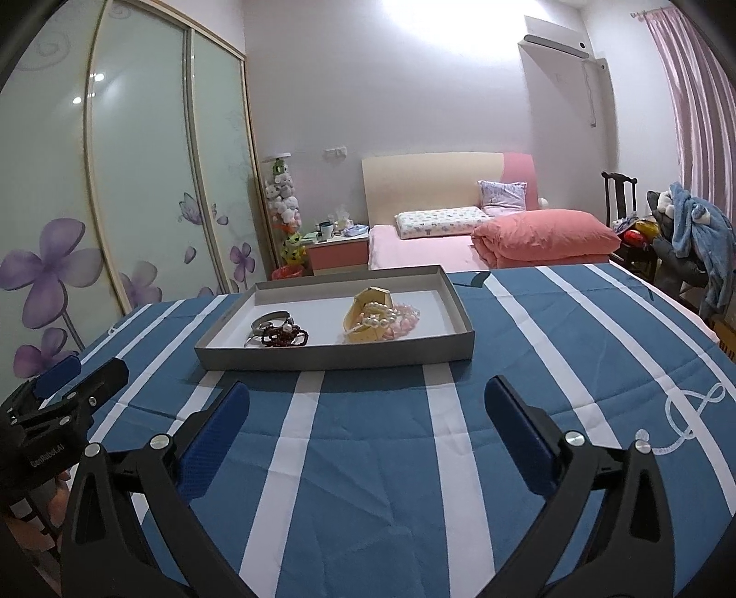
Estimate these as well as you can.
which farther the spot at (518, 244) or the spot at (437, 501) ... spot at (518, 244)
the grey tray seen at (330, 357) distance from lens (inches) ... 11
the striped tablecloth seen at (368, 459) distance from viewpoint (inches) ... 8
depth order the spot at (436, 140) vs the spot at (149, 348) - farther ... spot at (436, 140)
the spot at (443, 290) distance to camera (inches) ... 17
camera depth of the spot at (274, 302) (inches) ... 19
